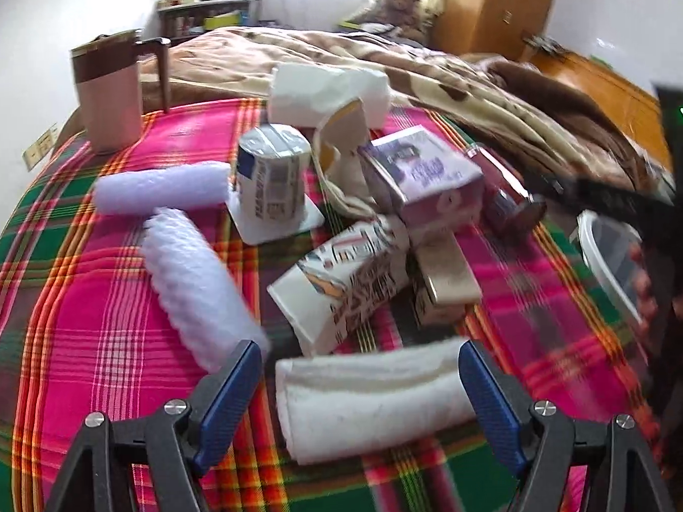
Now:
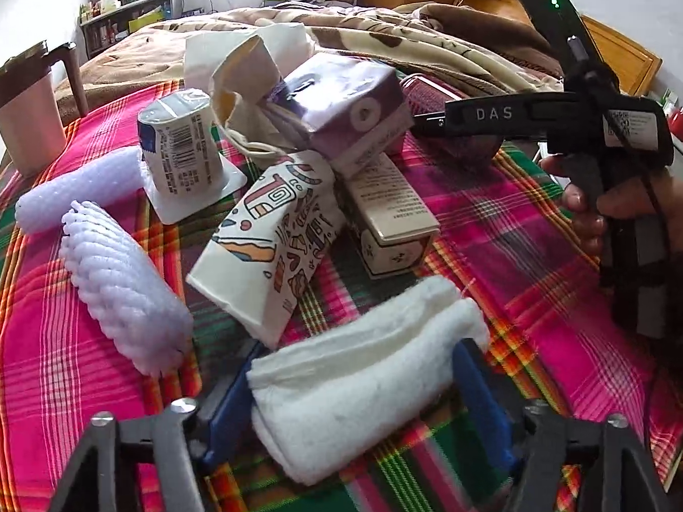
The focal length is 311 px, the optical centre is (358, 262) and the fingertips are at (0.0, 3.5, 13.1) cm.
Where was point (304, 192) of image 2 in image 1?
[381, 252]
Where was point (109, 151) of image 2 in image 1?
[190, 155]
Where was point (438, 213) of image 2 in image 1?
[481, 281]
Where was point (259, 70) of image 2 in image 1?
[359, 128]
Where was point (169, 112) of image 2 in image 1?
[270, 146]
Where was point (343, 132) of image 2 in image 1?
[427, 209]
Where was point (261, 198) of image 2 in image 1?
[346, 246]
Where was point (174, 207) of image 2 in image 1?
[255, 230]
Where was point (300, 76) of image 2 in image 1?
[393, 142]
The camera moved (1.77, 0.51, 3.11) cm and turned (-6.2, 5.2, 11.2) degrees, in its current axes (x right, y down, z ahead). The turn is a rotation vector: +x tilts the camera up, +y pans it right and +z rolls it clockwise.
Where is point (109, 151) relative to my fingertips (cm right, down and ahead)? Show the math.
In image 1: (190, 155)
Lens distortion: too large to triangulate
Depth ≈ 19.7 cm
Right of the camera ≈ -22.3 cm
Down from the camera ≈ -10.0 cm
Offset = (right, down, depth) - fingertips = (-22.3, -10.0, 19.7) - (0.0, 3.5, 13.1) = (-22.3, -13.5, 6.6) cm
Between the fingers? no
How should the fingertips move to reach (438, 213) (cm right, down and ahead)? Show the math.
In image 1: (481, 281)
Lens distortion: small
Corrected for the turn = (481, 281) rotated by (6.2, -5.2, -11.2) degrees = (448, 227)
Disparity in y = 227 - 213 = 14 px
Pixels from centre = 227 - 262 = -35 px
Depth = (focal length · move down - pixels from centre · move ahead) / disparity = (311 · 0.51 - (-35) · 3.11) / 14 = (158.61 - (-108.85)) / 14 = 267.46 / 14 = 19.1 cm
Right of the camera ≈ 5.1 cm
Down from the camera ≈ -3.1 cm
Offset = (right, down, depth) - fingertips = (5.1, -3.1, 19.1) - (0.0, 3.5, 13.1) = (5.1, -6.6, 6.0) cm
Between the fingers? no
